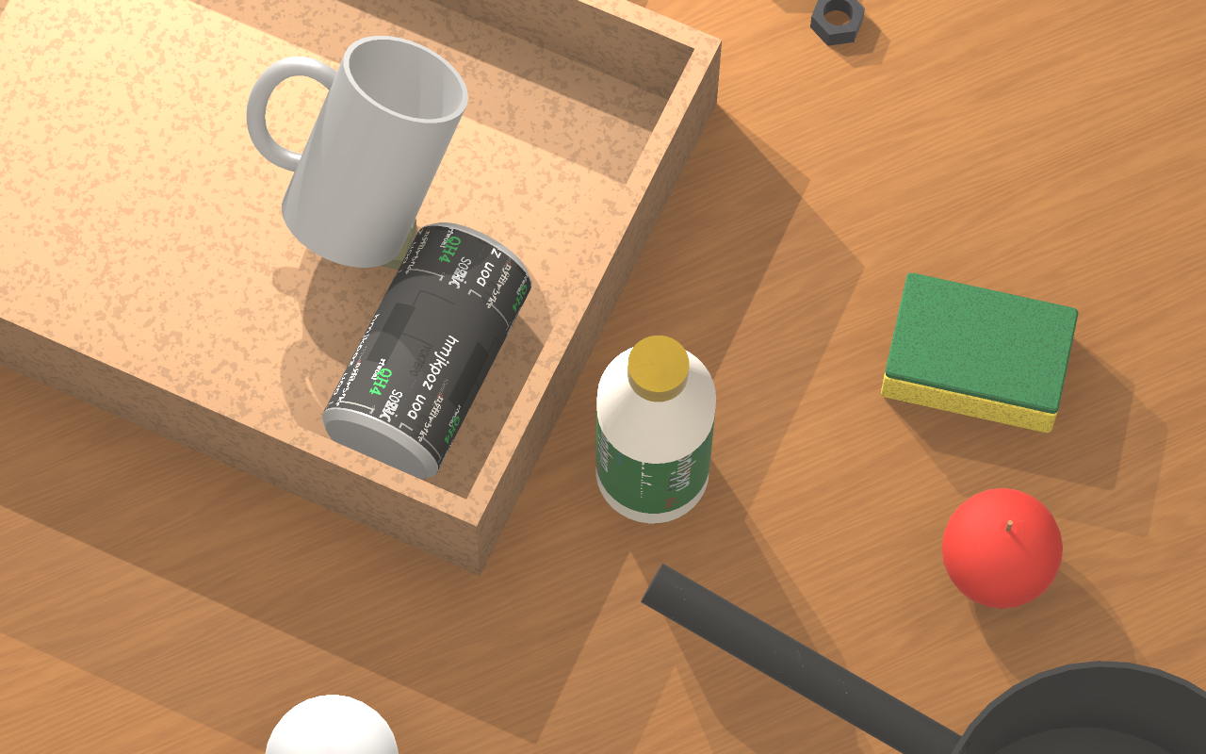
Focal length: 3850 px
So how far away from us is the sponge seen at (979, 352) in this picture?
(1) 3.55 metres
(2) 6.29 metres
(3) 2.00 metres
(4) 11.16 metres
3

Given 1 metre, is the spot at pixel (772, 40) nearer the camera than that?
(1) Yes
(2) No
2

Are the camera and the mug seen at (364, 146) separated by more than 4 metres?
(1) Yes
(2) No
2

